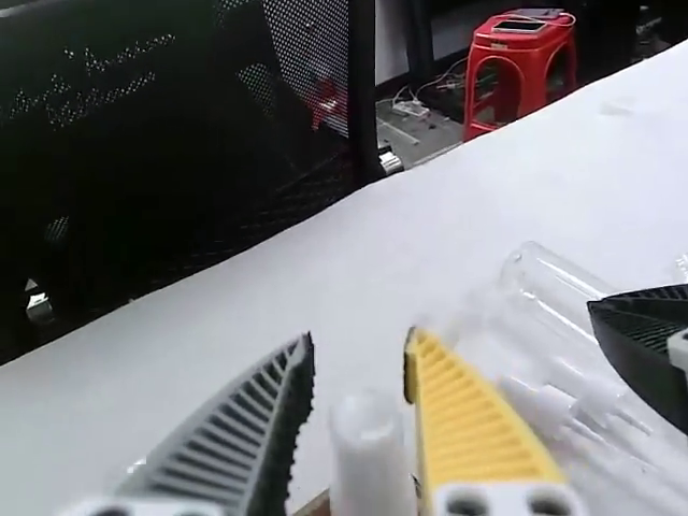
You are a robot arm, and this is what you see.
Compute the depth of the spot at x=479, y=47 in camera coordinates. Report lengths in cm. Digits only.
148.9
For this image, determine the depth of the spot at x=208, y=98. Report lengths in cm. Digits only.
44.2
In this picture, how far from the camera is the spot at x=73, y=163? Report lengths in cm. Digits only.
42.4
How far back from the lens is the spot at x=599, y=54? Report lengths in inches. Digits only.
65.9
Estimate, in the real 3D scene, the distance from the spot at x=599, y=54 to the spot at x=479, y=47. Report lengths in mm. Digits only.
502
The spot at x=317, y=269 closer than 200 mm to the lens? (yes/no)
no
